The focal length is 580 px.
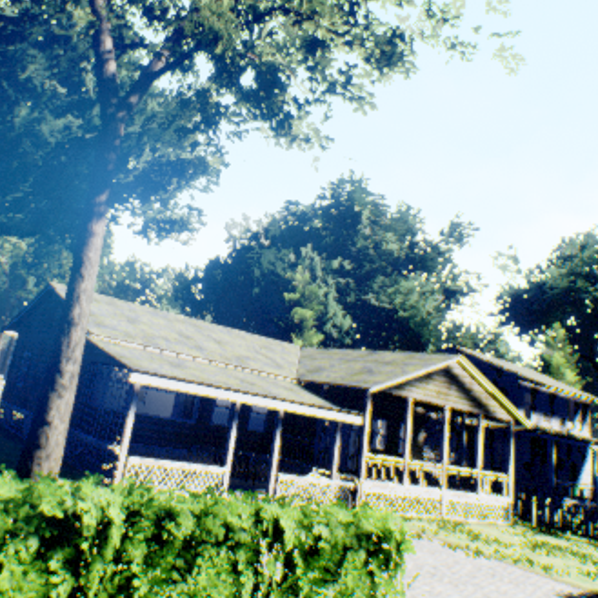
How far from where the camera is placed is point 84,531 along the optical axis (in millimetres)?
6972

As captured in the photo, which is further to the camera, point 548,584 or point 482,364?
point 482,364

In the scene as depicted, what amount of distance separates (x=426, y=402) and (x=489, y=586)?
12493mm

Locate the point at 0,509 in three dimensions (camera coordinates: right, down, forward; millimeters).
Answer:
(-3285, 2258, 6520)

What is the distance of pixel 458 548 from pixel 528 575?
235 centimetres

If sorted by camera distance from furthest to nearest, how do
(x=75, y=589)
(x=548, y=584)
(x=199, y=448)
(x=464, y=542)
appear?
(x=199, y=448) > (x=464, y=542) > (x=548, y=584) > (x=75, y=589)

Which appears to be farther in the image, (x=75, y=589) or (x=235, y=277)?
(x=235, y=277)

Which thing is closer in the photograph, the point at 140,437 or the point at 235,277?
the point at 140,437

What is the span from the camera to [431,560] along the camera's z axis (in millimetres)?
18053

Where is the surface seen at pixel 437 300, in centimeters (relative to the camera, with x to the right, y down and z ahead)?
(1268, -38, 5842)

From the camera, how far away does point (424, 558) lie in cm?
1808

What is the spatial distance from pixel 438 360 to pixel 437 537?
7.57 m

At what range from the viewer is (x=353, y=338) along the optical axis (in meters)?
61.6

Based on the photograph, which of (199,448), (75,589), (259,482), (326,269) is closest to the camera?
(75,589)

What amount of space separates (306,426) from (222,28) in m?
20.3

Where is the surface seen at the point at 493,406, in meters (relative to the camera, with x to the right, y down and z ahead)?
(8.98, 4.70, 30.77)

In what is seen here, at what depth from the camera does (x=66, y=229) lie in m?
48.5

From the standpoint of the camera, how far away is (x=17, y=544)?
6488 mm

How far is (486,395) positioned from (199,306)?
4097 cm

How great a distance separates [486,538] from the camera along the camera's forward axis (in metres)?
24.3

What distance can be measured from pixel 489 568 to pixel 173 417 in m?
11.4

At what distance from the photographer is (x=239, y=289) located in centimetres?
6342

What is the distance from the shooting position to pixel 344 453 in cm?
2948
